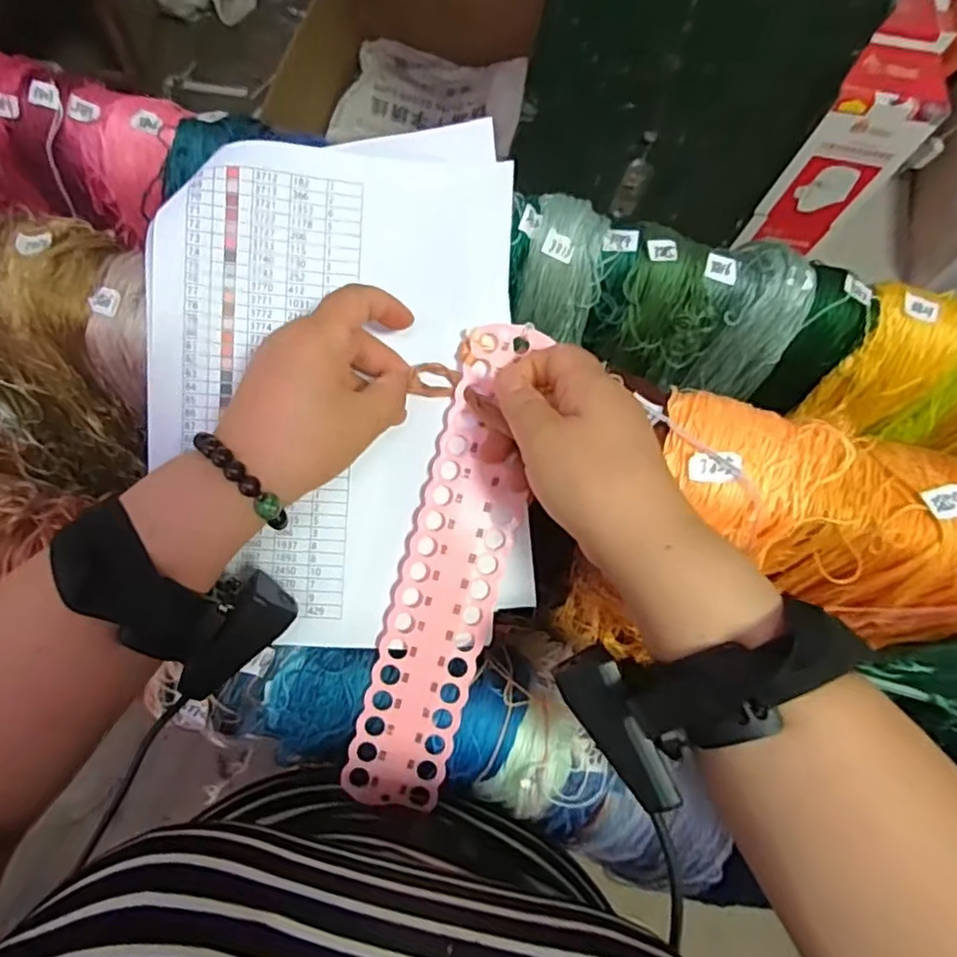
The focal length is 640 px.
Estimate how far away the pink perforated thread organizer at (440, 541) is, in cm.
37.9
